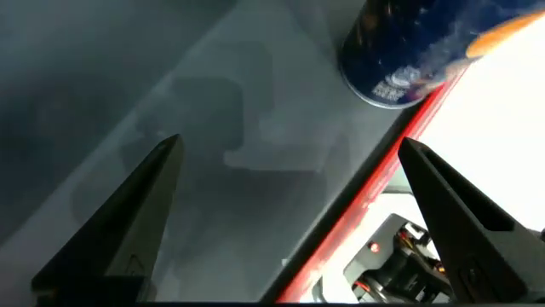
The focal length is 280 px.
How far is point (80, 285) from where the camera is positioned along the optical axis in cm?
6.3

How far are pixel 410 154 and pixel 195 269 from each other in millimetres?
133

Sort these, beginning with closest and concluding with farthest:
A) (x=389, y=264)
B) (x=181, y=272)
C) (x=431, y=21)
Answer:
(x=431, y=21) < (x=181, y=272) < (x=389, y=264)

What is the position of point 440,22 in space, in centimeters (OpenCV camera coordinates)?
(5.9, -4.8, 9.9)

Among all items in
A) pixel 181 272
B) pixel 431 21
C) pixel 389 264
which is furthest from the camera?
pixel 389 264

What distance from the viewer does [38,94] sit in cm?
18.4

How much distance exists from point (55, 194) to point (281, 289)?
15.1 centimetres

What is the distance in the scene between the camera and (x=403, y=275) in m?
0.94

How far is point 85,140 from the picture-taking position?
179mm

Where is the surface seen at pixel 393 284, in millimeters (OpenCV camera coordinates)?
(406, 424, 933)

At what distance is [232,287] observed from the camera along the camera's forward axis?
165 mm

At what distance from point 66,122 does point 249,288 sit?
0.16 meters

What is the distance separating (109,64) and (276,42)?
0.377 ft

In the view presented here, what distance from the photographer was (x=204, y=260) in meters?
0.17

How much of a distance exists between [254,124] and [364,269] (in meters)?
0.89

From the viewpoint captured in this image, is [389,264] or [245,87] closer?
[245,87]

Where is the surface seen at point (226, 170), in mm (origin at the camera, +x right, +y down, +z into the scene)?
(-29, 8, 178)

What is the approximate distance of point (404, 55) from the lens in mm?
123

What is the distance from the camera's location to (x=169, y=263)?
16.7cm

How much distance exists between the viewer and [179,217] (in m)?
0.17

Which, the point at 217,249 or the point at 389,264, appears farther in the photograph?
the point at 389,264

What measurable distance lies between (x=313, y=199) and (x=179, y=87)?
11.6cm

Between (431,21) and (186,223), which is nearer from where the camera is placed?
(431,21)
